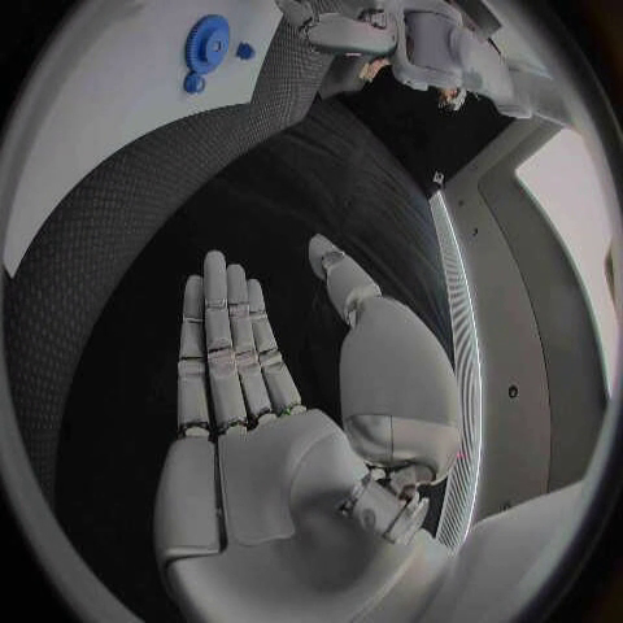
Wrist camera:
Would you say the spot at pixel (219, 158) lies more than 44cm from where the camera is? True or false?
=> false
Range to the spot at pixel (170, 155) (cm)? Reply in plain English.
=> The camera sees the spot at pixel (170, 155) at a depth of 15.5cm.
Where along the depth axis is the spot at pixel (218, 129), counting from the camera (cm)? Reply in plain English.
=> The camera sees the spot at pixel (218, 129) at a depth of 21.2cm.
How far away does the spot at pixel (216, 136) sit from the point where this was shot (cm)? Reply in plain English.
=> From the lens, the spot at pixel (216, 136) is about 21.8cm away.
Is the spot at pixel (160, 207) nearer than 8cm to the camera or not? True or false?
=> false
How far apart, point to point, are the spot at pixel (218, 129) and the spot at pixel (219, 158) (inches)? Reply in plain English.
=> The straight-line distance between the spot at pixel (218, 129) and the spot at pixel (219, 158) is 2.4in.
